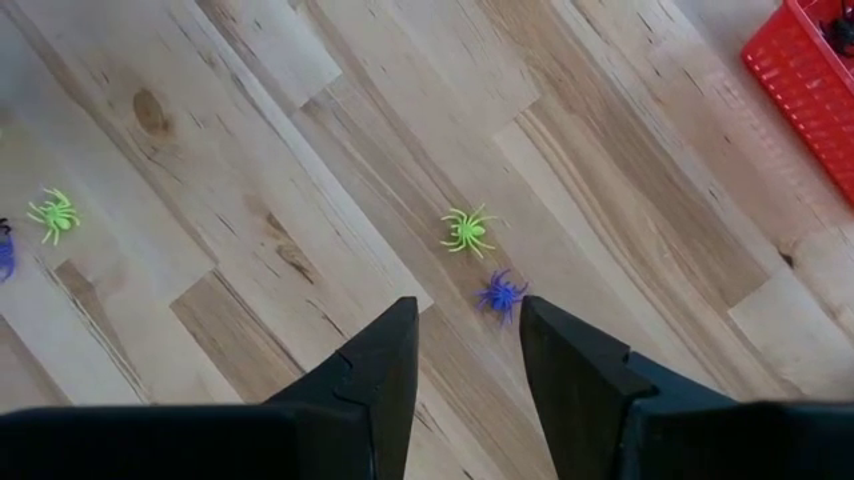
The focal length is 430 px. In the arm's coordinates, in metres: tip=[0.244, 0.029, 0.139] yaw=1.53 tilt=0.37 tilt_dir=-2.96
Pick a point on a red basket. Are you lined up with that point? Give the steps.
Red basket: at (802, 72)
Going straight down, the gripper lands at: (474, 272)
Error right in the picture: about 0.167 m
Error up in the picture: about 0.105 m
Picture right, in the arm's axes = (cos(yaw), sin(yaw)) = (cos(1.53), sin(1.53)) = (0.041, 0.999)
Picture up, in the arm's axes = (-sin(yaw), cos(yaw)) = (-0.999, 0.041)
Move = error right * picture right + error up * picture up = 0.167 * (0.041, 0.999) + 0.105 * (-0.999, 0.041) = (-0.098, 0.171) m
Target = tip + move = (0.244, 0.029) + (-0.098, 0.171) = (0.146, 0.200) m
Length of the move = sqrt((-0.098)^2 + 0.171^2) = 0.197 m
Lined up (within 0.02 m)? 0.197 >= 0.02, so no
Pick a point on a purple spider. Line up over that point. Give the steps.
Purple spider: at (502, 294)
Going straight down, the gripper lands at: (474, 272)
Error right in the picture: about 0.017 m
Error up in the picture: about -0.012 m
Picture right, in the arm's axes = (cos(yaw), sin(yaw)) = (cos(1.53), sin(1.53)) = (0.041, 0.999)
Picture up, in the arm's axes = (-sin(yaw), cos(yaw)) = (-0.999, 0.041)
Move = error right * picture right + error up * picture up = 0.017 * (0.041, 0.999) + (-0.012) * (-0.999, 0.041) = (0.013, 0.016) m
Target = tip + move = (0.244, 0.029) + (0.013, 0.016) = (0.257, 0.045) m
Length of the move = sqrt(0.013^2 + 0.016^2) = 0.021 m
Lined up already (within 0.02 m)? 0.021 >= 0.02, so no
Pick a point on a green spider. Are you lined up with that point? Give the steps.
Green spider: at (55, 214)
Going straight down, the gripper lands at: (474, 272)
Error right in the picture: about -0.264 m
Error up in the picture: about 0.036 m
Picture right, in the arm's axes = (cos(yaw), sin(yaw)) = (cos(1.53), sin(1.53)) = (0.041, 0.999)
Picture up, in the arm's axes = (-sin(yaw), cos(yaw)) = (-0.999, 0.041)
Move = error right * picture right + error up * picture up = -0.264 * (0.041, 0.999) + 0.036 * (-0.999, 0.041) = (-0.047, -0.262) m
Target = tip + move = (0.244, 0.029) + (-0.047, -0.262) = (0.197, -0.233) m
Length of the move = sqrt((-0.047)^2 + (-0.262)^2) = 0.266 m
Lined up (within 0.02 m)? 0.266 >= 0.02, so no
